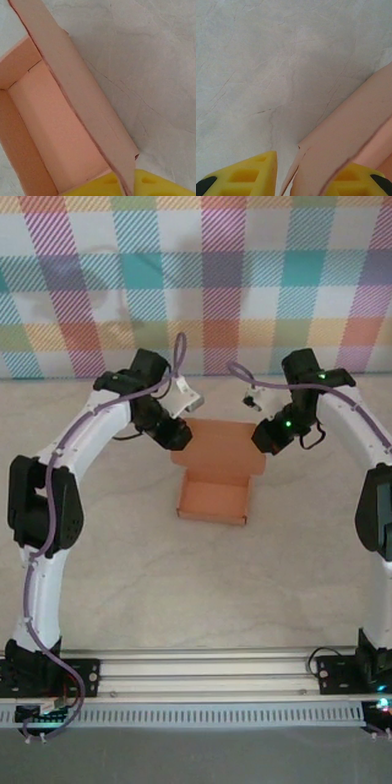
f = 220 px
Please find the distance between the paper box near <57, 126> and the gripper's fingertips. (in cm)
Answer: 16.6
